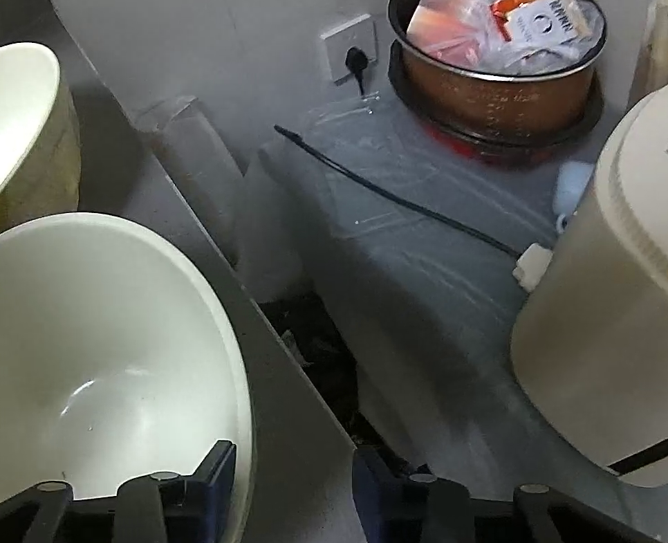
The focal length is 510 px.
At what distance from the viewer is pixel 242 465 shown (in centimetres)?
10.3

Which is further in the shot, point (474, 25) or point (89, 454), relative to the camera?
point (474, 25)

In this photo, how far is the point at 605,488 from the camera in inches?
14.25

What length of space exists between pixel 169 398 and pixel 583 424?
0.311 meters

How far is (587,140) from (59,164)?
495 mm

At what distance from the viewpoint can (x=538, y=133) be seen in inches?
18.64

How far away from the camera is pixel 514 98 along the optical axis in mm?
435

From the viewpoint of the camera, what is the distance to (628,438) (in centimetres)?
30.3

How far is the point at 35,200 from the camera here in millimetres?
186

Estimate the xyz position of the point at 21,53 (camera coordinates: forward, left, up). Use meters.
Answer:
(0.216, 0.159, 0.121)

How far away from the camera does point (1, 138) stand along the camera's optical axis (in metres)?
0.250

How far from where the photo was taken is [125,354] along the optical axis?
17.0cm

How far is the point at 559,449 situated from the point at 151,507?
0.399 meters

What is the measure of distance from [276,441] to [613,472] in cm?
31.6

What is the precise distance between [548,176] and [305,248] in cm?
28.6

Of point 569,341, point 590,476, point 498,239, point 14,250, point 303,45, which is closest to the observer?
point 14,250

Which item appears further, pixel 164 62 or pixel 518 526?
pixel 164 62

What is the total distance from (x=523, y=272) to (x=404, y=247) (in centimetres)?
11.5

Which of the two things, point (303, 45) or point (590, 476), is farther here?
point (303, 45)

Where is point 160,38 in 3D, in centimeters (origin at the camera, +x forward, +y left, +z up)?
(49.1, 18.0, 25.7)

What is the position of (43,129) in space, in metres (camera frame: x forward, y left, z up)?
(0.178, 0.115, 0.061)

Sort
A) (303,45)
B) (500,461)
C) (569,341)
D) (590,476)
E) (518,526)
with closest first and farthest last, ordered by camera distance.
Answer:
(518,526) < (569,341) < (590,476) < (500,461) < (303,45)

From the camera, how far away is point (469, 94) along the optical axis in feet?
1.474
